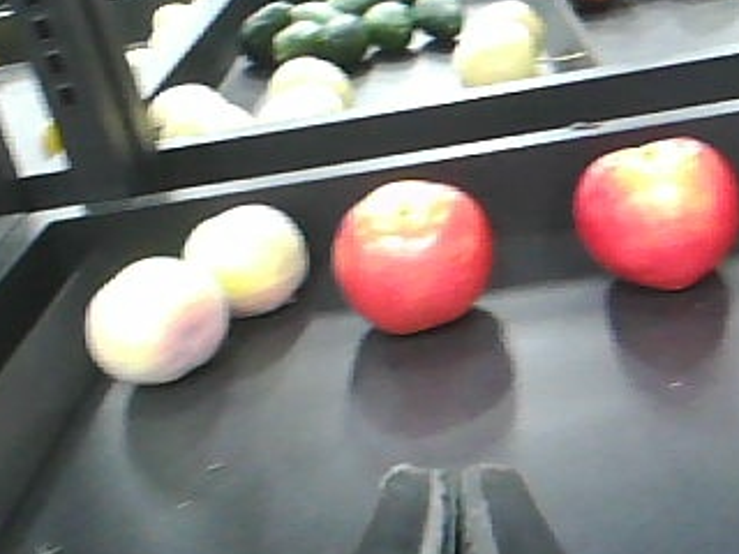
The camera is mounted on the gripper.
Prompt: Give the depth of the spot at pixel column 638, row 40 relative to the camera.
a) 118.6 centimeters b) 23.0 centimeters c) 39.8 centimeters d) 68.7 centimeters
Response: a) 118.6 centimeters

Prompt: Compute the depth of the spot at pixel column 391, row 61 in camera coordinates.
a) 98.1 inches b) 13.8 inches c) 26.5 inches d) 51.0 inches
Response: d) 51.0 inches

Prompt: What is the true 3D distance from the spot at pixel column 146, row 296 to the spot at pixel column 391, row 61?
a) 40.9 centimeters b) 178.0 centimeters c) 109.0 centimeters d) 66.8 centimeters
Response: d) 66.8 centimeters

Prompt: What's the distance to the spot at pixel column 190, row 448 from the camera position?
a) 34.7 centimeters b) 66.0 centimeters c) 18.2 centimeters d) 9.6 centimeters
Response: b) 66.0 centimeters

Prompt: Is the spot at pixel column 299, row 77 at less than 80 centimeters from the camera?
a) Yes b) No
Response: b) No

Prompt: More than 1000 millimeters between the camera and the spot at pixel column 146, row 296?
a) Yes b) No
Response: b) No

